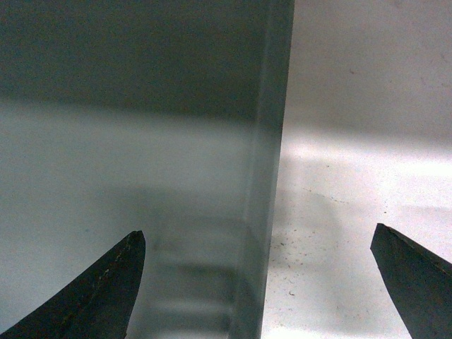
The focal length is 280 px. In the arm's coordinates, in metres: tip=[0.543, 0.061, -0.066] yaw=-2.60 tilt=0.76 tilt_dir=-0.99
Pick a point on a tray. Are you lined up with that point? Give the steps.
Tray: at (128, 141)
Where the gripper would land if lowered vertically: (255, 238)
Offset right in the image ≈ -0.052 m
Offset up in the image ≈ 0.038 m
Image right, in the arm's axes = (cos(yaw), sin(yaw)) = (cos(-2.60), sin(-2.60)) = (-0.857, -0.516)
Image up, in the arm's axes = (-sin(yaw), cos(yaw)) = (0.516, -0.857)
Move = offset right * image right + offset up * image up = -0.052 * (-0.857, -0.516) + 0.038 * (0.516, -0.857) = (0.064, -0.006) m
New position = tip + move = (0.543, 0.061) + (0.064, -0.006) = (0.607, 0.055) m
Distance to move = sqrt(0.064^2 + (-0.006)^2) = 0.064 m
Lined up (within 0.02 m)? 0.064 >= 0.02, so no
